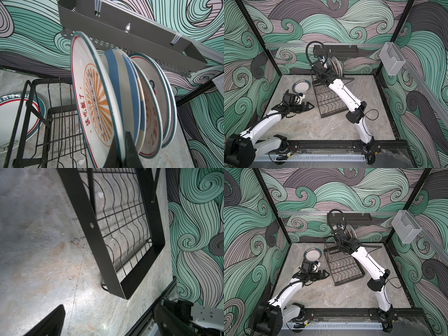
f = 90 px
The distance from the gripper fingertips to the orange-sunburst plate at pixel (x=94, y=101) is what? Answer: about 8 cm
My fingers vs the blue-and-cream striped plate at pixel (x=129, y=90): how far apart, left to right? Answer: right: 1 cm
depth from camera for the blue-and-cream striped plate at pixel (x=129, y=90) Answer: about 12 cm
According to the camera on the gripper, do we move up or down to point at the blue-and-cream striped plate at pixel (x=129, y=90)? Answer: up
